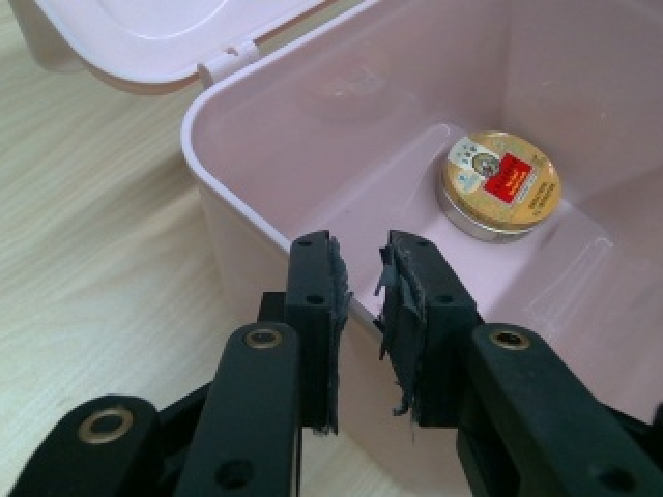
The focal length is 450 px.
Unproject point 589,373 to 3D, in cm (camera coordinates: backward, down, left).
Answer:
(-24.1, 6.7, -13.7)

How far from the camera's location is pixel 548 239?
0.924ft

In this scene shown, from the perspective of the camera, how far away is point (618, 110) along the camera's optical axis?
24.1 cm

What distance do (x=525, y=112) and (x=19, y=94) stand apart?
0.330 m

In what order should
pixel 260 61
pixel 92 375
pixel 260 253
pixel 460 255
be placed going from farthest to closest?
pixel 460 255 → pixel 92 375 → pixel 260 61 → pixel 260 253

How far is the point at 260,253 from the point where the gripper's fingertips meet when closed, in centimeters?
2.8

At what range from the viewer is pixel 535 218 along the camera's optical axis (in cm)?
25.7

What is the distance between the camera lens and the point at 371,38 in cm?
18.9

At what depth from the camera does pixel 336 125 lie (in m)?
0.218

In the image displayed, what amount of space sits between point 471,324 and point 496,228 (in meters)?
0.199

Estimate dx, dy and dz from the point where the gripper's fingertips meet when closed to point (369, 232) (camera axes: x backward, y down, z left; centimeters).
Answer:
(-15.5, -1.7, -1.6)

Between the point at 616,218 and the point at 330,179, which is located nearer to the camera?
the point at 330,179

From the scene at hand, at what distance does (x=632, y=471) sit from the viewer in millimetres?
48

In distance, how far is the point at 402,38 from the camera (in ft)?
0.686

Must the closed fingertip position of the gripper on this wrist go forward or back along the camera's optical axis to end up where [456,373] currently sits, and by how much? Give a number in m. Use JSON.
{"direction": "back", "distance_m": 0.034}

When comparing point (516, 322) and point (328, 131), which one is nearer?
point (328, 131)

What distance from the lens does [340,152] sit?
24.3cm

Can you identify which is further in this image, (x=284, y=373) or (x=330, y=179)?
(x=330, y=179)

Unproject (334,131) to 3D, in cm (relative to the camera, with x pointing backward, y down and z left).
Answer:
(-22.1, -5.8, -0.1)

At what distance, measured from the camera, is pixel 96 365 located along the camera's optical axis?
8.50 inches

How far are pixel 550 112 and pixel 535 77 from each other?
23 mm

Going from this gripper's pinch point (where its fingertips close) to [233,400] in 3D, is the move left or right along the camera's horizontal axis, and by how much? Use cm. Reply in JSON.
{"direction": "left", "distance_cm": 2.0}

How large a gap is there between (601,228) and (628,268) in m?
0.029

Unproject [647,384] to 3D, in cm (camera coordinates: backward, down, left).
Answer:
(-24.2, 7.2, -16.8)

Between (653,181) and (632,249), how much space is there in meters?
0.048

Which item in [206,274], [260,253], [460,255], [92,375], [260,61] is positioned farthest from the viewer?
[460,255]

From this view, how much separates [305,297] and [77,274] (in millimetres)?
205
